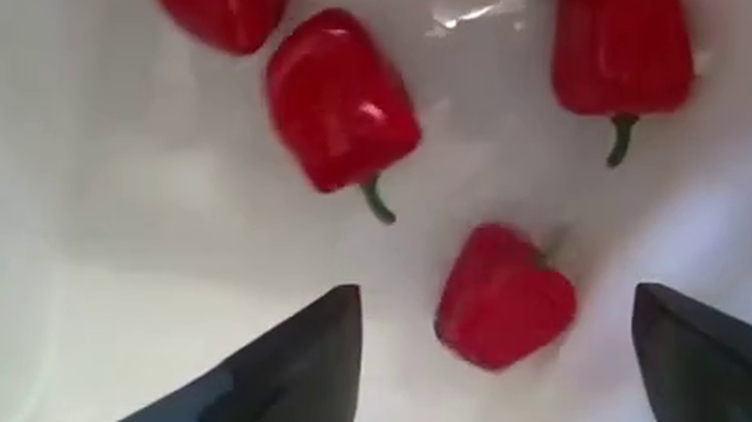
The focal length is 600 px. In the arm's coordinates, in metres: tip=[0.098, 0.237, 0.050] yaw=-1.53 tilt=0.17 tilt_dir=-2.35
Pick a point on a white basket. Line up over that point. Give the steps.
White basket: pixel (17, 245)
Spot straight below the gripper: (468, 182)
Error right in the picture ≈ -0.115 m
Error up in the picture ≈ -0.010 m
Picture right, in the arm's axes = (cos(yaw), sin(yaw)) = (cos(-1.53), sin(-1.53)) = (0.041, -0.999)
Picture up, in the arm's axes = (-sin(yaw), cos(yaw)) = (0.999, 0.041)
Move = error right × picture right + error up × picture up = -0.115 × (0.041, -0.999) + (-0.010) × (0.999, 0.041) = (-0.015, 0.114) m
Target = tip + move = (0.098, 0.237) + (-0.015, 0.114) = (0.083, 0.351) m
Length of the move = √((-0.015)² + 0.114²) = 0.115 m
Lined up already (within 0.02 m)? 0.115 ≥ 0.02, so no
